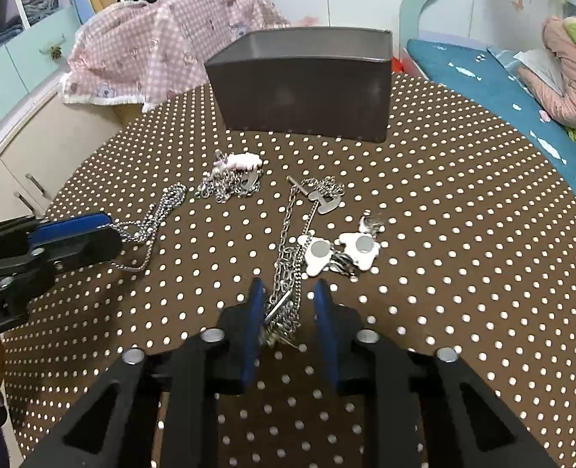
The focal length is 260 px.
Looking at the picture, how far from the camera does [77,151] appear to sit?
688mm

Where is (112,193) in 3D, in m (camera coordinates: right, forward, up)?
(-0.164, 0.206, 0.035)

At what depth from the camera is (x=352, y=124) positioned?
7.15 inches

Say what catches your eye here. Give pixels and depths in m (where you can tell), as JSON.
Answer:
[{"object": "teal bed", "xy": [502, 83]}, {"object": "open dark metal box", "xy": [305, 103], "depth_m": 0.179}, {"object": "long silver chain", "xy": [288, 254]}]

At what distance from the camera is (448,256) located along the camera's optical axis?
130 mm

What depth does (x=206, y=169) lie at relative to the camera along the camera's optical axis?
19.9 cm

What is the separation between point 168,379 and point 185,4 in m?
0.91

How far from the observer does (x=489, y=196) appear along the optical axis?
0.476 feet

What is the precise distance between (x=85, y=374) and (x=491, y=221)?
0.924 feet

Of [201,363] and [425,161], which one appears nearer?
[201,363]

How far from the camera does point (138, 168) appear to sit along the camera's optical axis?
22.0 centimetres

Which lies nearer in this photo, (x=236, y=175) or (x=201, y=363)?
(x=201, y=363)

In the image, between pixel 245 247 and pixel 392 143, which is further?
pixel 392 143

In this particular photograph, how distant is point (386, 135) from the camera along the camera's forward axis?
184 millimetres

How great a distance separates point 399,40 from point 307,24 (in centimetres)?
50.0

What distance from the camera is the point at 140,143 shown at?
9.68 inches

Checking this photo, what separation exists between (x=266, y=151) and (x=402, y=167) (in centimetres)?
10.3

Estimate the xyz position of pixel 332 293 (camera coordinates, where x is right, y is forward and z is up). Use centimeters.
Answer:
(2.3, 13.1, -3.0)
